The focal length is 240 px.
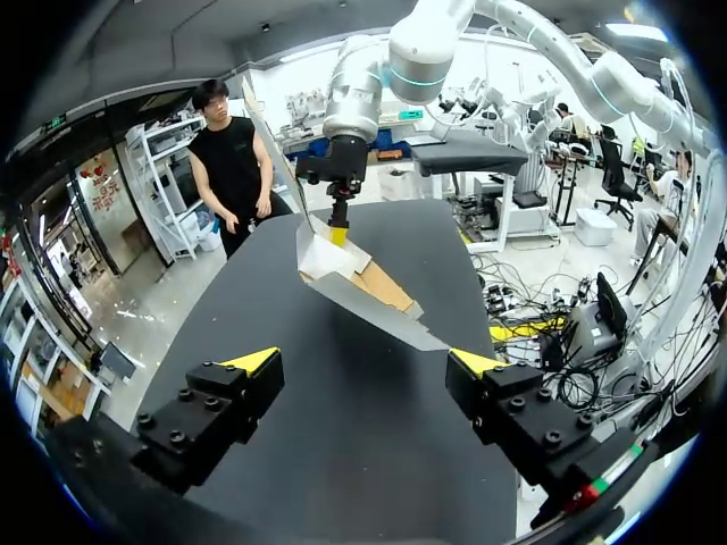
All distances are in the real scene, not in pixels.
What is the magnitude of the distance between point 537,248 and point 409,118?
3289 millimetres

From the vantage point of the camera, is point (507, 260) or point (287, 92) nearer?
point (507, 260)

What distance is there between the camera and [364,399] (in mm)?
293

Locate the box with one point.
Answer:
(364, 285)

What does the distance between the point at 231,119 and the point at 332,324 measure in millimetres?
1324

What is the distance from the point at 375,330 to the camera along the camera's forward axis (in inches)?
15.10

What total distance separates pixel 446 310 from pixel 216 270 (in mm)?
2421

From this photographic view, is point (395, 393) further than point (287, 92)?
No

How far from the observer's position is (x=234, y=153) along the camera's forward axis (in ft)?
3.606

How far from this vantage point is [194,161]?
1015 mm

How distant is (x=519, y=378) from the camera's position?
2.56 inches

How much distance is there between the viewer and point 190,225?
2383 mm

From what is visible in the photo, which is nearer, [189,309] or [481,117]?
[189,309]

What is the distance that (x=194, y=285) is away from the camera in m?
2.010

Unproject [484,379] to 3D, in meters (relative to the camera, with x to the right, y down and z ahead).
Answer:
(0.044, 0.042, 0.074)

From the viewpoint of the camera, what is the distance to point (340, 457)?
229mm

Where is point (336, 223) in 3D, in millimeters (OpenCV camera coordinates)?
(-46, -69, 377)

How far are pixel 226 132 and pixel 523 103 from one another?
5.438 ft
